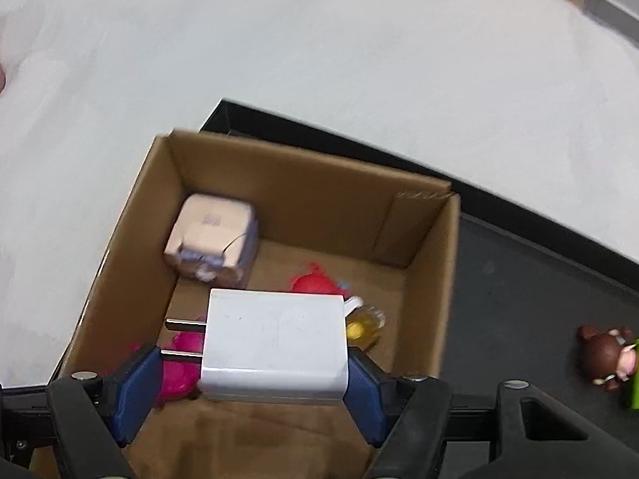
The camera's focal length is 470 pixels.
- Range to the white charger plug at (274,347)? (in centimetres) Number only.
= 13.3
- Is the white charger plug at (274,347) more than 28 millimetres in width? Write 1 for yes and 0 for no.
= 1
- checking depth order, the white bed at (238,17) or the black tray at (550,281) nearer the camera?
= black tray
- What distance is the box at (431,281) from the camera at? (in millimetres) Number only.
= 217
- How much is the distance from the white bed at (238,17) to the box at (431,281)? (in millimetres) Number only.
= 341
